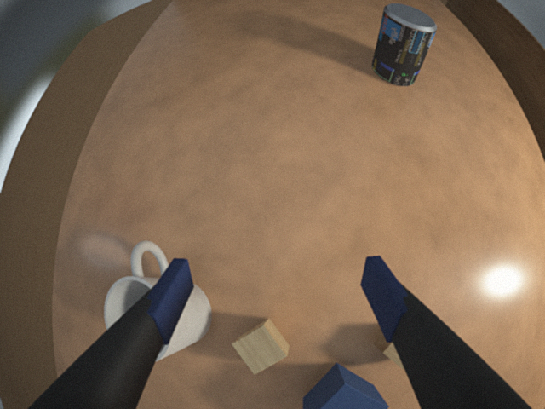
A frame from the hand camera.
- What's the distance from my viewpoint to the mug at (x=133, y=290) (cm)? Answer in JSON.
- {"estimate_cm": 18.1}
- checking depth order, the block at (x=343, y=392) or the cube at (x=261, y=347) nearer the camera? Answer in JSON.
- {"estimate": "block"}
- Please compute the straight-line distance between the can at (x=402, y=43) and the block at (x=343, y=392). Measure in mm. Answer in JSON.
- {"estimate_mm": 371}
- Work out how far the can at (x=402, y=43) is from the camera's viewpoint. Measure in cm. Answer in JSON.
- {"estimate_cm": 20.9}
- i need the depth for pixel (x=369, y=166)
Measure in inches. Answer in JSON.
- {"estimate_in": 9.7}
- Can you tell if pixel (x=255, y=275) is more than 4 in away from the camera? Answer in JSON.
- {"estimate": true}
